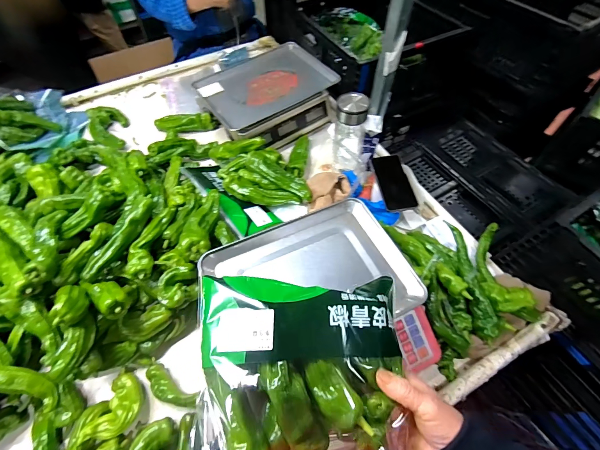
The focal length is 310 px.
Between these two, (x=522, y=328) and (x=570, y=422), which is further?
(x=570, y=422)

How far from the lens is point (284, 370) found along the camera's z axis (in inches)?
11.63

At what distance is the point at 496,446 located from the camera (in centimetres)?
29.1

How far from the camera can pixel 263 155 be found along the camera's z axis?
729 millimetres

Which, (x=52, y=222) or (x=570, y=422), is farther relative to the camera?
(x=570, y=422)

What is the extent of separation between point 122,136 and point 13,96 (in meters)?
0.279

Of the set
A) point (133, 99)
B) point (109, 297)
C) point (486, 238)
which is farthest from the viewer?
point (133, 99)

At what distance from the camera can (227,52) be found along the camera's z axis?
1.096 metres

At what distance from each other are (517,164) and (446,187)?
0.234 meters

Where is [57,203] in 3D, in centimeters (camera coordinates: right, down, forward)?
(-45.6, -4.0, 58.7)

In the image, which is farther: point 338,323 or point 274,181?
point 274,181

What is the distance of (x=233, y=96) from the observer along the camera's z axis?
0.797 metres

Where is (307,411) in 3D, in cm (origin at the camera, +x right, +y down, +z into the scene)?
(0.7, 17.3, 28.9)

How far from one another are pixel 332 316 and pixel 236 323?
0.328 ft

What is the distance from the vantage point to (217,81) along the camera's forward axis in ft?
2.705

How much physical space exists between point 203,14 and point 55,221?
2.676ft

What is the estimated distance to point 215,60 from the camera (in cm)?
107.1

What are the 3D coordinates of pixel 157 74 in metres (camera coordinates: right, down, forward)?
(-0.470, -0.496, 1.028)

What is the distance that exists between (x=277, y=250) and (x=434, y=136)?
748 millimetres

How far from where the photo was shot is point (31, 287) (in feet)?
1.632

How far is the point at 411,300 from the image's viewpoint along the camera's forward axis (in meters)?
0.500

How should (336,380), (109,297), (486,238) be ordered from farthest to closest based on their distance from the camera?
(486,238)
(109,297)
(336,380)

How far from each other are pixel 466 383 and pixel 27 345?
0.739 metres
